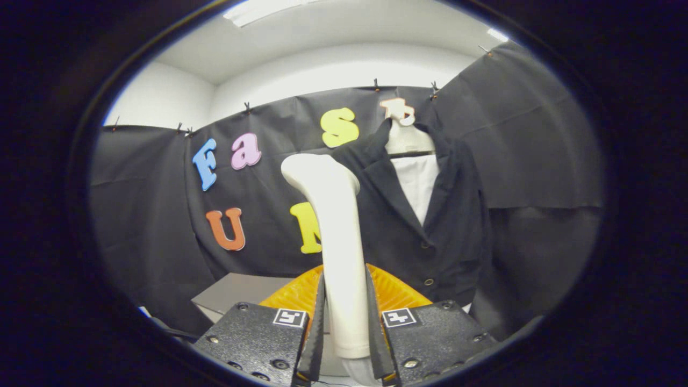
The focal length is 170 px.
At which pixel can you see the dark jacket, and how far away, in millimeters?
[430, 215], 354 millimeters

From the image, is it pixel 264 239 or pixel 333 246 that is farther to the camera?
pixel 264 239

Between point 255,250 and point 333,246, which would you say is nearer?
point 333,246

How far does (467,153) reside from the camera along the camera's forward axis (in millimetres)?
381

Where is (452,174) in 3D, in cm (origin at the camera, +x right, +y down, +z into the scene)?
(24.5, -5.9, 35.3)

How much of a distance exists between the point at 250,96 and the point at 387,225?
1.238 metres

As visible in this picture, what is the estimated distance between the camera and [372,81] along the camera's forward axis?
0.831 m

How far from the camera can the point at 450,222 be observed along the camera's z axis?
0.354 metres

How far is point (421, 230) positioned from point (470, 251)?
179mm

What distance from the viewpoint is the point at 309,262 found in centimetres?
85.8

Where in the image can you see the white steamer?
(337,242)

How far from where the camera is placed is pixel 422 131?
0.402m

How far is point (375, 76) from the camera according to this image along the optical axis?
825 mm

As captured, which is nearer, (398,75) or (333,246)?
(333,246)

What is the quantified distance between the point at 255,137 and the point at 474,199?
106.9cm

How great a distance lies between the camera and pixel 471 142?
61.5cm

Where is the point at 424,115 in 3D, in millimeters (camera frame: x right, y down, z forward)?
(449, -552, 853)

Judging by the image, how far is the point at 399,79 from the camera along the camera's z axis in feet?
2.710

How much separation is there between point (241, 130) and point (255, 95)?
1.047 ft
